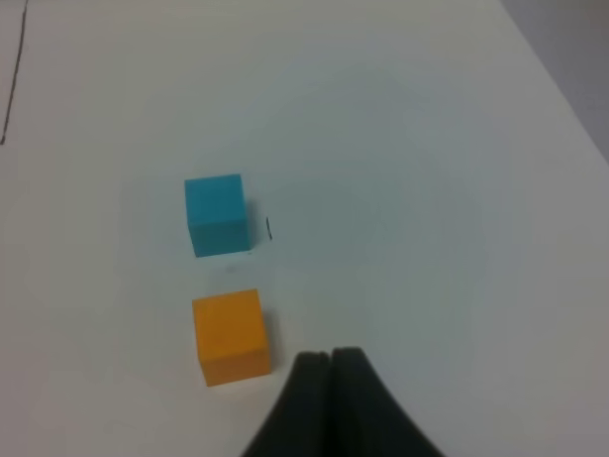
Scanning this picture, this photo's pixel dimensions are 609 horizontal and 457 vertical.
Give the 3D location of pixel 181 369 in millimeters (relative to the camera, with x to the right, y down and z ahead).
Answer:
(-78, 89, 378)

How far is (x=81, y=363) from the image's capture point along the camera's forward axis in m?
0.380

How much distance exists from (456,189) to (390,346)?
149mm

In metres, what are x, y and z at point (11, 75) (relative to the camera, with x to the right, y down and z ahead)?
(-0.269, -0.140, 0.552)

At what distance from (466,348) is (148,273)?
22.3cm

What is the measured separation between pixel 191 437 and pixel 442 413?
15.0 cm

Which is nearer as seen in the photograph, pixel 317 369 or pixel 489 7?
pixel 317 369

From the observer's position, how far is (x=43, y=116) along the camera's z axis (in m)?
0.518

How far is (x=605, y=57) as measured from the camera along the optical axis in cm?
52.7

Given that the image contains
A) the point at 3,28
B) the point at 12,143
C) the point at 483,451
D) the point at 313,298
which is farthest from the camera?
the point at 3,28

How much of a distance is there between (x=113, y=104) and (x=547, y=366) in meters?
0.404

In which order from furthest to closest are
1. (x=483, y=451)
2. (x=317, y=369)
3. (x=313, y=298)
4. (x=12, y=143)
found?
(x=12, y=143) → (x=313, y=298) → (x=483, y=451) → (x=317, y=369)

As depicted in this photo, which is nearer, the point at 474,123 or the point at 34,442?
the point at 34,442

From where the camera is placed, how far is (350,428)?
90 mm

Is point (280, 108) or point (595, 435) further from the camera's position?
point (280, 108)

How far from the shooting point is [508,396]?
369 mm

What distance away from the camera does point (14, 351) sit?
1.262 ft

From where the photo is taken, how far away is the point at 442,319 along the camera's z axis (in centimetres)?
40.1

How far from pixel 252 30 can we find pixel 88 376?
1.217 ft

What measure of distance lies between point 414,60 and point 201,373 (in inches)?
13.99

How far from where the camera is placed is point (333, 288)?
0.415 metres

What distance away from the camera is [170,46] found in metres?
0.578

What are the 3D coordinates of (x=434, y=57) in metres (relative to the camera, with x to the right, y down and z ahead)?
(0.123, -0.162, 0.570)
